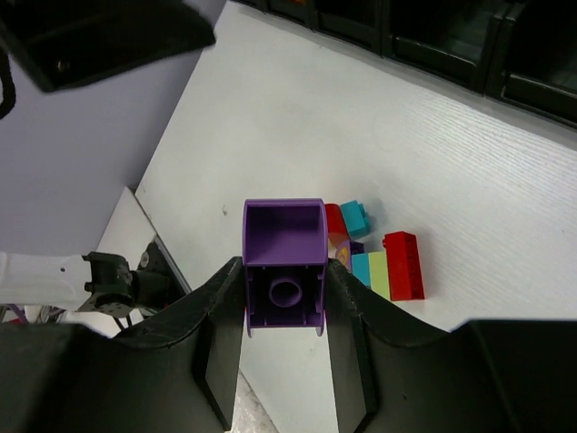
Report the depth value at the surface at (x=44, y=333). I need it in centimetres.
3.3 cm.
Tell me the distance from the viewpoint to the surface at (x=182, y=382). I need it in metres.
0.061 m.
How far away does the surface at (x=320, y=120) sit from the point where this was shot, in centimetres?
46.2 cm.
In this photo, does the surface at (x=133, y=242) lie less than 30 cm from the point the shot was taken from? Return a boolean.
False
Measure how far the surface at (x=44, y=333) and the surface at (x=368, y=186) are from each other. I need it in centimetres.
38.7 cm.
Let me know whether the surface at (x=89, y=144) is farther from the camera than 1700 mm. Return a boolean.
False
